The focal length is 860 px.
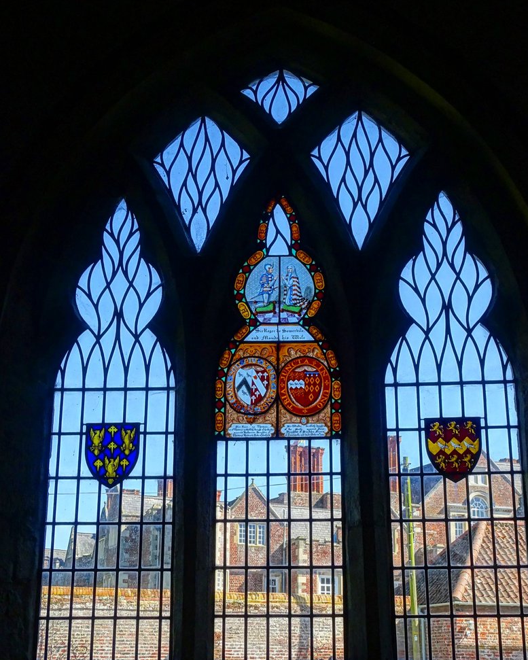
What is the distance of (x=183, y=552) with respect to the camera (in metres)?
5.65

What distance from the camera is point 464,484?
584 centimetres

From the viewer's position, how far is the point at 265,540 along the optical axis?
231 inches

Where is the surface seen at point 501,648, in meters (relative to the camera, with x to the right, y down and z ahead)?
(1.53, 2.05, 5.46)

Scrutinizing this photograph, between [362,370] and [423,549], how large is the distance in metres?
1.28

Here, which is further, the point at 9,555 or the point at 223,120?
the point at 223,120

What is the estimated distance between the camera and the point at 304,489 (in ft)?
19.5

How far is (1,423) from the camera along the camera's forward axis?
5792 mm

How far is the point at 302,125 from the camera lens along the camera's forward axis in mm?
6639

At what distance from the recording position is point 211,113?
6.82 m

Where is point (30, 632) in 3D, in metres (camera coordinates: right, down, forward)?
(-1.54, 1.99, 5.66)

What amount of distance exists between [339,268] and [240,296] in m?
0.77

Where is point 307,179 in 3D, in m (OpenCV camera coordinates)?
(0.33, -1.14, 6.54)

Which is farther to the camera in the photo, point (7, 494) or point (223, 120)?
point (223, 120)

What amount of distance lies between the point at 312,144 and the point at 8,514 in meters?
3.52

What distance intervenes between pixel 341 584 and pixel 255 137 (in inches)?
133

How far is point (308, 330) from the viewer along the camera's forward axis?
6316mm

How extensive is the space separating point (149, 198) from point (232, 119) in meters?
0.92

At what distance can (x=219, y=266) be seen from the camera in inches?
251

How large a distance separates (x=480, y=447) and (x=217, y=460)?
1.82 metres
